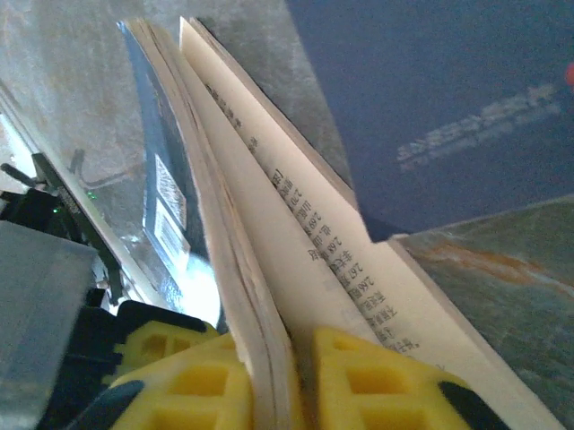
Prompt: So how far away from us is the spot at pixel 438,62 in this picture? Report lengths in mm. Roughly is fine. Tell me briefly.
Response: 64 mm, roughly.

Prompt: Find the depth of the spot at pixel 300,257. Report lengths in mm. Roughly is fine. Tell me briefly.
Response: The camera is 93 mm from the spot at pixel 300,257.

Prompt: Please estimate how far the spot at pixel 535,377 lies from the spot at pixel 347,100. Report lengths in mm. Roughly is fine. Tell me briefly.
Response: Best guess: 72 mm.

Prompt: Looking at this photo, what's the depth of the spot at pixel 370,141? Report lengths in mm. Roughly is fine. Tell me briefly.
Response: It's about 78 mm away.

